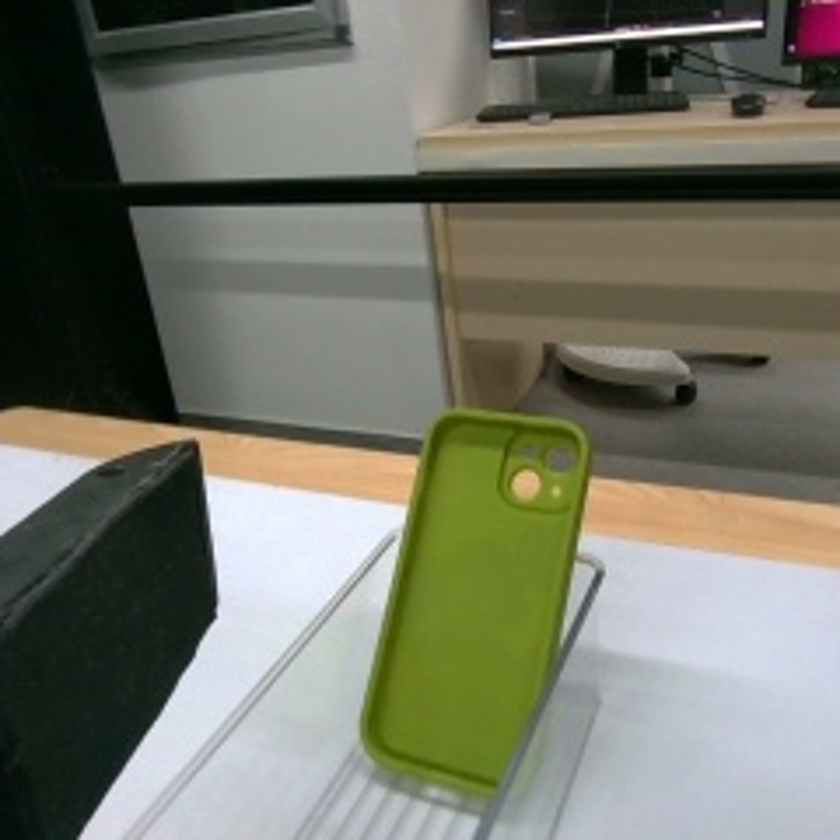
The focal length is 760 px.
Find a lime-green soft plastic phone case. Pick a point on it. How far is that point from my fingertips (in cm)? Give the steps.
Where the fingertips would meet: at (558, 463), depth ≈ 11.2 cm
Lime-green soft plastic phone case: at (477, 603), depth ≈ 31.8 cm
Forward = object depth − fingertip depth = 31.8 − 11.2 = 20.6 cm
Right of the fingertips ≈ -1.8 cm
Down from the fingertips ≈ 7.1 cm
Total distance = √(forward² + right² + down²) = √(20.6² + (-1.8)² + 7.1²) = 21.9 cm
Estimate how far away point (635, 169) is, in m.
1.073
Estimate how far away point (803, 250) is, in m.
1.315
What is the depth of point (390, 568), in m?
0.344
